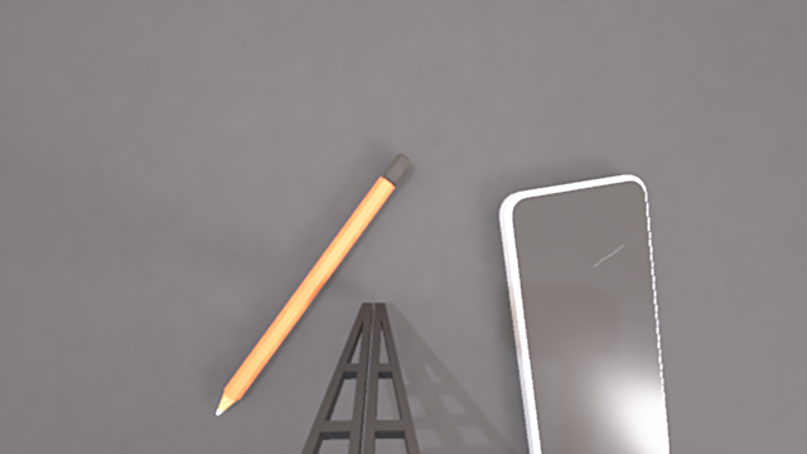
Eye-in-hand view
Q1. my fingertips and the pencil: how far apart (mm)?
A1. 26 mm

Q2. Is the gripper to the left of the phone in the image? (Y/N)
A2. Y

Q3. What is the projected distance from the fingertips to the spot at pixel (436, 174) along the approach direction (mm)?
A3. 36 mm

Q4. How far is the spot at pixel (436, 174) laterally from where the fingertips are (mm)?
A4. right 28 mm

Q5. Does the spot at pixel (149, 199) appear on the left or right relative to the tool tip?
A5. left

